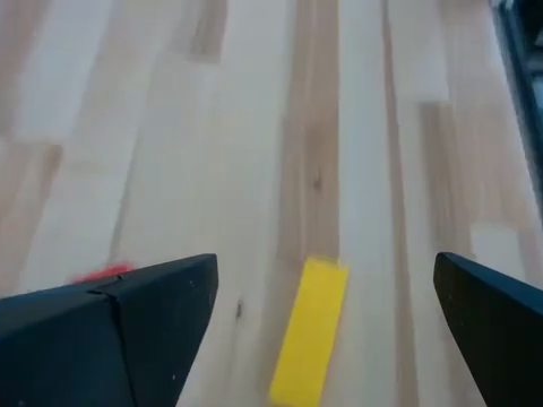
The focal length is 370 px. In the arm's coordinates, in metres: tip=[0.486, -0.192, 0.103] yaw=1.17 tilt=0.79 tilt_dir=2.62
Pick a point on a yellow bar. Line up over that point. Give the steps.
Yellow bar: pixel (311, 331)
Going straight down, the gripper lands at: (293, 315)
Gap right in the image: about 0.009 m
Gap up in the image: about -0.008 m
Image right, in the arm's axes = (cos(yaw), sin(yaw)) = (cos(1.17), sin(1.17)) = (0.390, 0.921)
Image up, in the arm's axes = (-sin(yaw), cos(yaw)) = (-0.921, 0.390)
Move = gap right * image right + gap up * image up = 0.009 * (0.390, 0.921) + (-0.008) * (-0.921, 0.390) = (0.011, 0.005) m
Target = tip + move = (0.486, -0.192) + (0.011, 0.005) = (0.497, -0.187) m
Distance to move = sqrt(0.011^2 + 0.005^2) = 0.012 m
Lined up before moving (within 0.02 m)? 0.012 < 0.02, so yes
